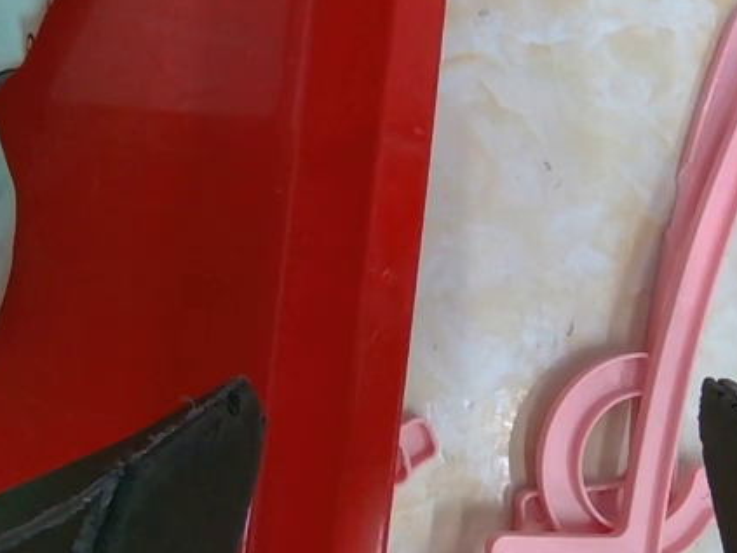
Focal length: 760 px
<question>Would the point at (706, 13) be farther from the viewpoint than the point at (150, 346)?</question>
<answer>Yes.</answer>
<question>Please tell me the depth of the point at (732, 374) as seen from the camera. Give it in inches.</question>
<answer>11.3in.</answer>
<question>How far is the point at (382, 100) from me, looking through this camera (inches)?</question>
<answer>7.0in.</answer>
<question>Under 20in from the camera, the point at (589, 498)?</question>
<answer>Yes.</answer>
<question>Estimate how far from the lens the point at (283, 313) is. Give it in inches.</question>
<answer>9.5in.</answer>
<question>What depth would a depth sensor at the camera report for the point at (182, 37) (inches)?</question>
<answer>9.5in.</answer>
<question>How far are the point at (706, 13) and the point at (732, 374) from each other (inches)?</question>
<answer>5.8in.</answer>
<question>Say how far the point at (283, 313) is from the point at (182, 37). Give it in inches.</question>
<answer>3.5in.</answer>
